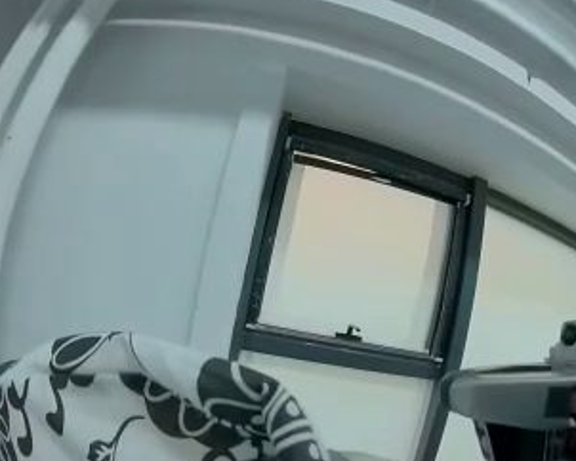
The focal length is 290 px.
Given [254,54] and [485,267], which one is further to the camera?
[485,267]

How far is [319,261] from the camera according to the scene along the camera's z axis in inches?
46.46

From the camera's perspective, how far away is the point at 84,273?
0.77 meters

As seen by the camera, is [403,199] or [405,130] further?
[403,199]

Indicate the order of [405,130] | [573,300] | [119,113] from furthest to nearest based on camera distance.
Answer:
[573,300], [405,130], [119,113]

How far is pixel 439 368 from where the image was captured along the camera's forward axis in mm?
1041

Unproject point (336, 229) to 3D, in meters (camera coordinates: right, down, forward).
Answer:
(0.203, -0.008, 1.216)

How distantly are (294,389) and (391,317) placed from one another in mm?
525

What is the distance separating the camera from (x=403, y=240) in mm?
1235

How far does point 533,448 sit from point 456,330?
109.6cm

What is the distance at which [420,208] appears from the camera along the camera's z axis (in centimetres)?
127.7

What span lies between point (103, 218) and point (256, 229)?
1.701 ft

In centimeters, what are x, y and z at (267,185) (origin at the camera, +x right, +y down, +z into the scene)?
(-7.7, -17.3, 113.4)

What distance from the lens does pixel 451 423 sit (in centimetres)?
98.2

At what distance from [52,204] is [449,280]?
1.53 meters

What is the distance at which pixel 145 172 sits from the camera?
33.65 inches

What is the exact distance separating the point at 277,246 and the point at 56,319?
0.83 metres

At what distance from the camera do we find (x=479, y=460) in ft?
3.13

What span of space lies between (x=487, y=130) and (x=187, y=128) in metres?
1.09

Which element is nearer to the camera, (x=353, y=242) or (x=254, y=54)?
(x=254, y=54)

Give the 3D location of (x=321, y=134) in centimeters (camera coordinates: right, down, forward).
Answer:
(13.6, -41.0, 123.2)

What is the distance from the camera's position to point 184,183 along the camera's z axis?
33.64 inches

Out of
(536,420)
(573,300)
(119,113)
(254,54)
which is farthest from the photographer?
(573,300)
